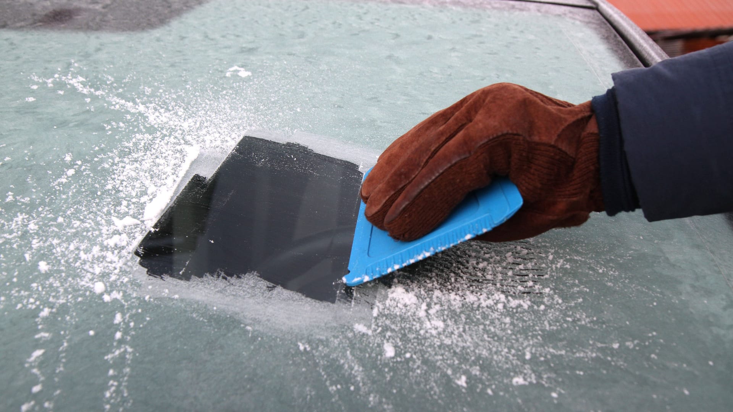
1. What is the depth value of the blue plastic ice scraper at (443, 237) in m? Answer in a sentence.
It's roughly 0.390m from the lens.
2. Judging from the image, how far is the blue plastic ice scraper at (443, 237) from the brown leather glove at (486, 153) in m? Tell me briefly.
Somewhere around 0.071m.
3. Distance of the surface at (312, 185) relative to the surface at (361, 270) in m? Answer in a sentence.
I'd say 0.128m.
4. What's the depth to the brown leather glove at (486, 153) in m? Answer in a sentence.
That's 0.369m.
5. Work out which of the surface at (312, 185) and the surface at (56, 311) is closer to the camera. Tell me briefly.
The surface at (56, 311), I think.
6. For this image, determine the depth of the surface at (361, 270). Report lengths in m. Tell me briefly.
About 0.412m.
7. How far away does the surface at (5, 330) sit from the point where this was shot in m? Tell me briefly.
Estimated at 0.377m.
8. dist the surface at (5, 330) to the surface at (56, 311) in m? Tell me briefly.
Around 0.034m, point to point.
